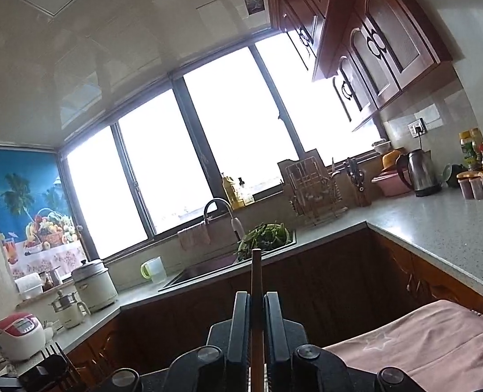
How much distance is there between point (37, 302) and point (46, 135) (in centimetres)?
145.6

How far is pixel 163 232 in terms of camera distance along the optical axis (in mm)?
2175

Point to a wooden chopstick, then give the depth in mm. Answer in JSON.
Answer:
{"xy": [256, 279], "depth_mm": 124}

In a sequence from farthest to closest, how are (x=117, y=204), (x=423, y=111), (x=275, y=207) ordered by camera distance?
1. (x=117, y=204)
2. (x=275, y=207)
3. (x=423, y=111)

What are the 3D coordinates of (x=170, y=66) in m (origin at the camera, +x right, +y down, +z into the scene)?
(-0.578, -1.067, 2.017)

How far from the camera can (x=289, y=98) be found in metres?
1.993

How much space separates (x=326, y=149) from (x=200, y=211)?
106.6 cm

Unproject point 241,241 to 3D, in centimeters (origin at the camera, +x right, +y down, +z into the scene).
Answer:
(0.0, 28.1, 169.4)

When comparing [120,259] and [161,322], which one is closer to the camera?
[161,322]

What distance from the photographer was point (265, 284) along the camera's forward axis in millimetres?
1260

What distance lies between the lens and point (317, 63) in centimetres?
146.7

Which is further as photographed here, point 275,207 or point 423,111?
point 275,207

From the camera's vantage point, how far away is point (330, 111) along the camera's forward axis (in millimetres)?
1933

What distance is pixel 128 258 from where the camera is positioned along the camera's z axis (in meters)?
2.036

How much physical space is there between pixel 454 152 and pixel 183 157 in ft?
6.079

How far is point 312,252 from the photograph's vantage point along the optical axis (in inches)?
47.76

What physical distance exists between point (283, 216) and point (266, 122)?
2.447 ft

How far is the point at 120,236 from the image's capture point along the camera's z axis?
2.258 m
